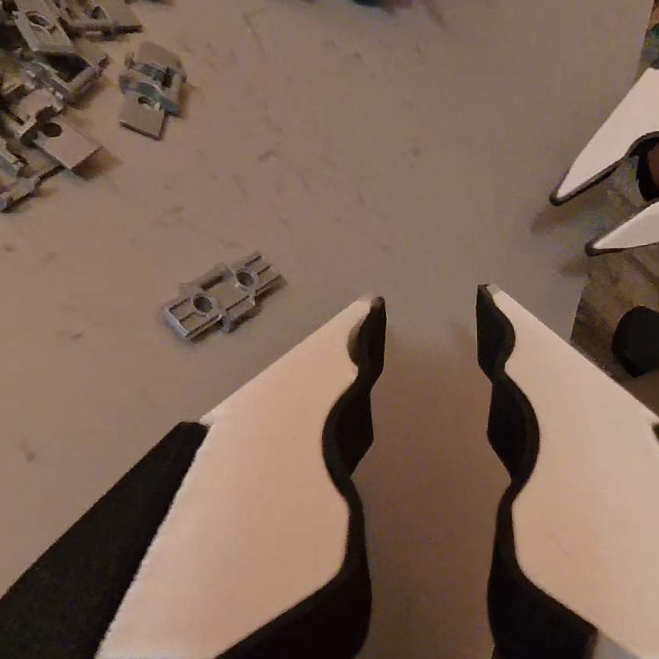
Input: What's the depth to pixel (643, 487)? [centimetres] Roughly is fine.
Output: Measured from the camera, pixel (643, 487) is 8cm away.
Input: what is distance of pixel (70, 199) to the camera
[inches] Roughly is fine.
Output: The estimated depth of pixel (70, 199) from the camera is 7in.
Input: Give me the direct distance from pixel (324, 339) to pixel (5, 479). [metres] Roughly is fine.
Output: The real-world distance between pixel (324, 339) and pixel (5, 479) is approximately 0.08m.
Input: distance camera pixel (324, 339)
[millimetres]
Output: Pixel (324, 339) has a depth from the camera of 118mm.
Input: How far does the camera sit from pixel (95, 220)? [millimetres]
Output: In this image, the depth of pixel (95, 220) is roughly 188mm.
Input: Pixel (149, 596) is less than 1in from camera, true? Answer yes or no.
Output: no
